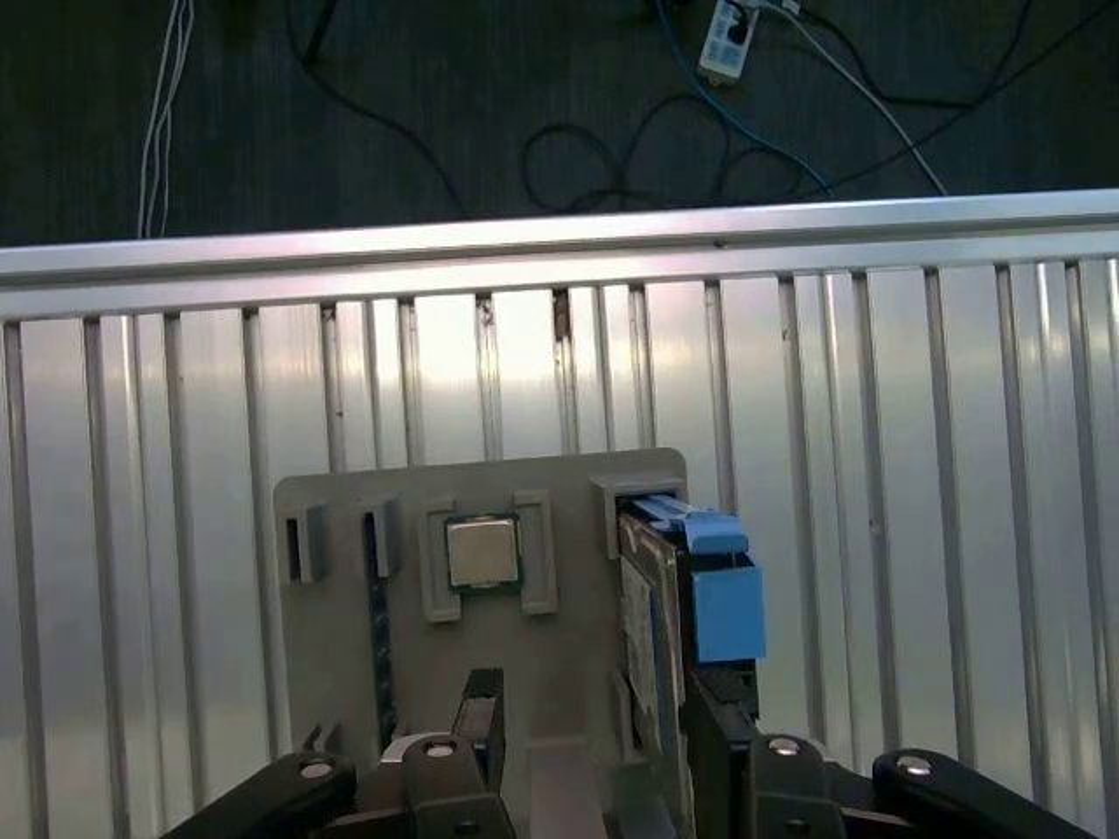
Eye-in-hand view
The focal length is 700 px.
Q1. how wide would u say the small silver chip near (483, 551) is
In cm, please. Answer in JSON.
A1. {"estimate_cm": 3.4}

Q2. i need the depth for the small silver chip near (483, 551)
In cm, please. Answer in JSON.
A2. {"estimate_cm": 33.6}

